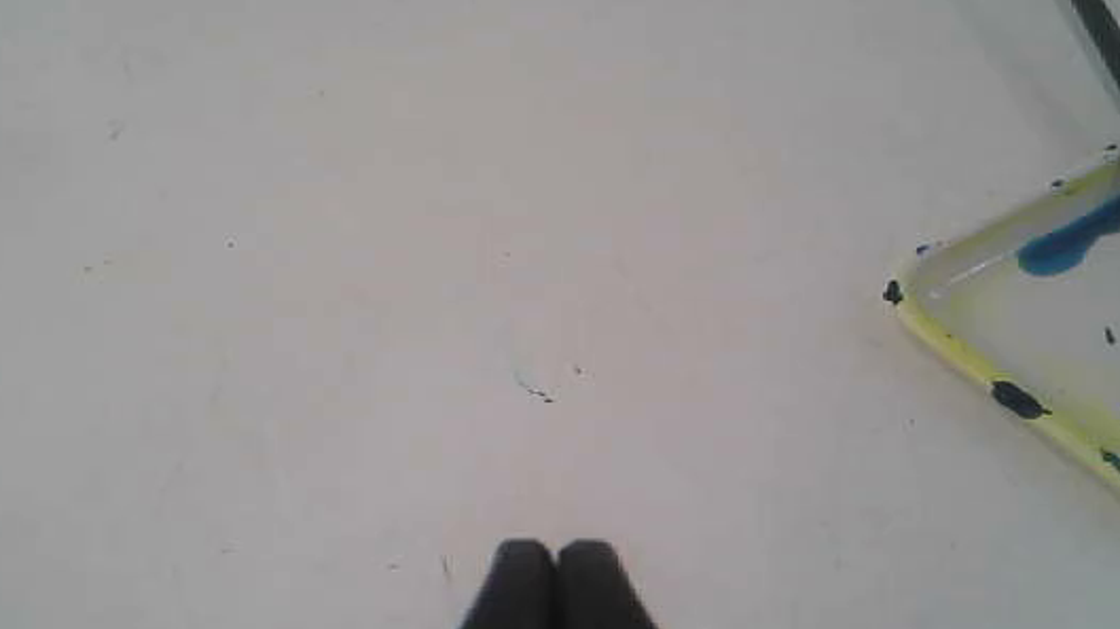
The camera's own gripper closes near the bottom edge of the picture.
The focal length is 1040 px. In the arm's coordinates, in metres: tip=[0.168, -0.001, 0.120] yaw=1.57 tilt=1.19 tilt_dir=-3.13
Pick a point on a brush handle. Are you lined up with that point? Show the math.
Brush handle: pixel (1116, 58)
Going straight down, the gripper lands: below the image
Gap right in the image ≈ 0.223 m
Gap up in the image ≈ 0.315 m
Image right, in the arm's axes = (cos(yaw), sin(yaw)) = (cos(1.57), sin(1.57)) = (0.001, 1.000)
Image up, in the arm's axes = (-sin(yaw), cos(yaw)) = (-1.000, 0.001)
Move = gap right · image right + gap up · image up = 0.223 · (0.001, 1.000) + 0.315 · (-1.000, 0.001) = (-0.315, 0.223) m
Target = tip + move = (0.168, -0.001) + (-0.315, 0.223) = (-0.147, 0.222) m
Distance to move = √((-0.315)² + 0.223²) = 0.386 m
Lined up (within 0.02 m)? 0.386 ≥ 0.02, so no
